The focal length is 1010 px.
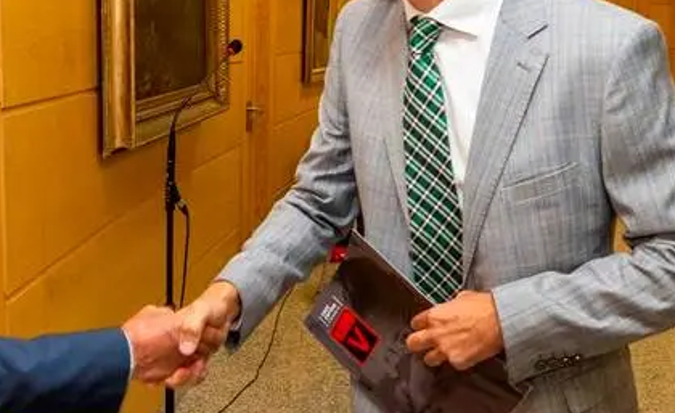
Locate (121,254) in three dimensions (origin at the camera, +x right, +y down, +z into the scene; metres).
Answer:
(-0.68, 0.15, 3.13)

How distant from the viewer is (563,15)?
1.34 meters

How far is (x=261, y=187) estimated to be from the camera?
575 centimetres

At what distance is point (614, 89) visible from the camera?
1.30m

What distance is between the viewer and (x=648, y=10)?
10.4 meters

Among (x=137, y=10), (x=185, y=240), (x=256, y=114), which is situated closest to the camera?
(x=137, y=10)

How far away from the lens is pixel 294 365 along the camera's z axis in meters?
4.48

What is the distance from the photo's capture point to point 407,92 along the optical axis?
4.72ft

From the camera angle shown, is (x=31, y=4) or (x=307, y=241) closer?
(x=307, y=241)

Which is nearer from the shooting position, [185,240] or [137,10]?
[137,10]

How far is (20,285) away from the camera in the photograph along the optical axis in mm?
2223

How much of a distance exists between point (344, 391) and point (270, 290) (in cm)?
263

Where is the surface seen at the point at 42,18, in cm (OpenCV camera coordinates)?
(-69, -44, 231)

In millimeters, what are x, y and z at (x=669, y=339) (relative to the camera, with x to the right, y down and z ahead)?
(1539, 626, 5068)

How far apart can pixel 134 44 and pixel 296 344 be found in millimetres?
2254

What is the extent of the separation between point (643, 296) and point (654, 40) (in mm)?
317

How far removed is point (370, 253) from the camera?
4.56 feet

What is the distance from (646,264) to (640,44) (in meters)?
0.27

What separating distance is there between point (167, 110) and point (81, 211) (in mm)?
701

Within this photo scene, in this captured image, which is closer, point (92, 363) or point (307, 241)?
point (92, 363)

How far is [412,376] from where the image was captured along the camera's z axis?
57.4 inches

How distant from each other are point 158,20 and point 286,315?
2.40 m

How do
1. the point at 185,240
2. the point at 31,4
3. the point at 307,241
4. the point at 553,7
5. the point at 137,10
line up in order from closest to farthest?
1. the point at 553,7
2. the point at 307,241
3. the point at 31,4
4. the point at 137,10
5. the point at 185,240
